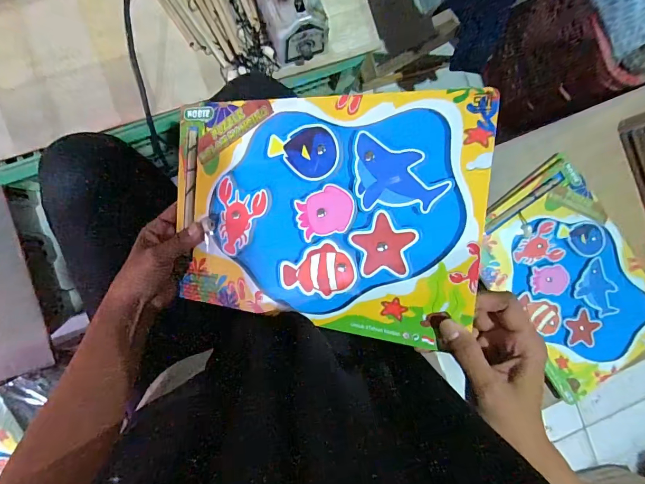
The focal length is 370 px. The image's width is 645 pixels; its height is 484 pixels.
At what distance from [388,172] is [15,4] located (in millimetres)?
554

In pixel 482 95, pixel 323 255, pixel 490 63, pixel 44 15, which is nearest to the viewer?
pixel 482 95

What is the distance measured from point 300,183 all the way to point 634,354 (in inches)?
22.52

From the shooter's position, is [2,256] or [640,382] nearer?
[2,256]

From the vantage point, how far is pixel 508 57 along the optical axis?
0.805 m

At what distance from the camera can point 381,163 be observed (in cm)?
30.8

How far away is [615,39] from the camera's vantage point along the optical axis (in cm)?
58.0

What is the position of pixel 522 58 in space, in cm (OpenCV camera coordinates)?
(42.2, -38.7, 77.1)

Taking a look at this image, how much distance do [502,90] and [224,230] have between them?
773 millimetres

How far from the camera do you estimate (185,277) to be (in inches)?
15.73

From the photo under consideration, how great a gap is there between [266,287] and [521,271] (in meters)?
0.384

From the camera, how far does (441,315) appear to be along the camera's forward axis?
0.294 meters

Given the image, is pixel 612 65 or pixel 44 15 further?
pixel 612 65

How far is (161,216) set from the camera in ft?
1.316

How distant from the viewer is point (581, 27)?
0.629m

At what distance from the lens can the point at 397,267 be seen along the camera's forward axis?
0.307 meters

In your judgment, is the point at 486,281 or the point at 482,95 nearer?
the point at 482,95

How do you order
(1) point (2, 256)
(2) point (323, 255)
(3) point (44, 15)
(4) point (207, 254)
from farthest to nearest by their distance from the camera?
(1) point (2, 256), (3) point (44, 15), (4) point (207, 254), (2) point (323, 255)

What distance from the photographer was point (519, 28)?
2.483 feet

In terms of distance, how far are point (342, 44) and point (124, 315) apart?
456 mm

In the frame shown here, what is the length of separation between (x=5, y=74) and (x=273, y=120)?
0.417m

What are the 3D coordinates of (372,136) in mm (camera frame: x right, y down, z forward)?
(43, -89, 310)

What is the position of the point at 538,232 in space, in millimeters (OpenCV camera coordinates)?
(312, -14, 530)
